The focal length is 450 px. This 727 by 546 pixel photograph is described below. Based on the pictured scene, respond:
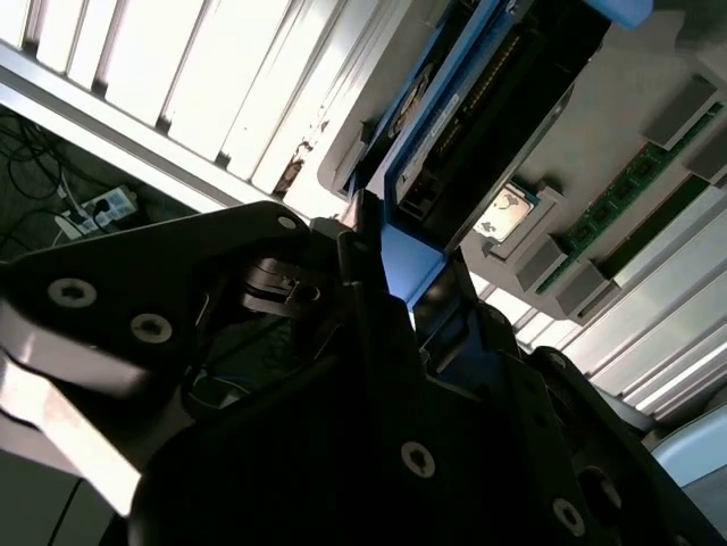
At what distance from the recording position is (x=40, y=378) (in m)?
0.064

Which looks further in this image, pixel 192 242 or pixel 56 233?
pixel 56 233

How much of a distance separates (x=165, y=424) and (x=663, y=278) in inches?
13.62

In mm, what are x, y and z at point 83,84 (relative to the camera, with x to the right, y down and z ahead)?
(-163, -109, 260)

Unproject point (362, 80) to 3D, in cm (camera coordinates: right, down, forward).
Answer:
(0.0, -10.8, 25.3)

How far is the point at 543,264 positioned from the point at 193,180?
0.753 ft

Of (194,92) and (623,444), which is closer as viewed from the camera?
(623,444)

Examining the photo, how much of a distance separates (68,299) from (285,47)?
0.221m

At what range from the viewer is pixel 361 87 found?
0.837 feet

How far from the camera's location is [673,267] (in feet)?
1.013

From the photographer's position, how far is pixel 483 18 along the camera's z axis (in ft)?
0.434

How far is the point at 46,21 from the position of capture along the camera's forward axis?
9.59 inches

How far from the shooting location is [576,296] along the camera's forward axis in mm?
294

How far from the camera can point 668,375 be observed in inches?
14.09

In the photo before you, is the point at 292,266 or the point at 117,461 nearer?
the point at 117,461

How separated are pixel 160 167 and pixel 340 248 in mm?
219

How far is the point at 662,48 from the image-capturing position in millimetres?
232

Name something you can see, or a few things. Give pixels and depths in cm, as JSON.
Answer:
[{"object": "disk", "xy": [477, 109], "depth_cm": 13.1}]
